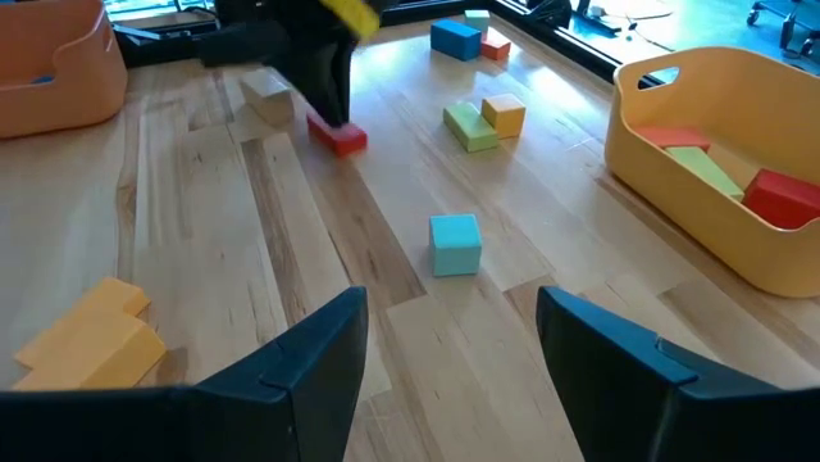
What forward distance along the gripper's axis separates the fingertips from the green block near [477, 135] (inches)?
Looks like 11.1 inches.
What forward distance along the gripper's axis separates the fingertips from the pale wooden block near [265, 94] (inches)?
Looks like 12.6 inches.
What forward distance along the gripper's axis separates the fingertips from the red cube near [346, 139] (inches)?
Looks like 10.9 inches.
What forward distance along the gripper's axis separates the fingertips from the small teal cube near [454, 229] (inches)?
Looks like 6.1 inches.
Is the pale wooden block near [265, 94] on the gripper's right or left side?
Looks like left.
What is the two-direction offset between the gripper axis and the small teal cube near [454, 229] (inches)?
It's 0.5 inches right and 1.4 inches down in the gripper's frame.
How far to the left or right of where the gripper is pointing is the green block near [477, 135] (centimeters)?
4.2 centimeters right, more or less.
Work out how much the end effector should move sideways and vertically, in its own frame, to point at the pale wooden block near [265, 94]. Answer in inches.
You'd move 6.1 inches left and 1.6 inches up.
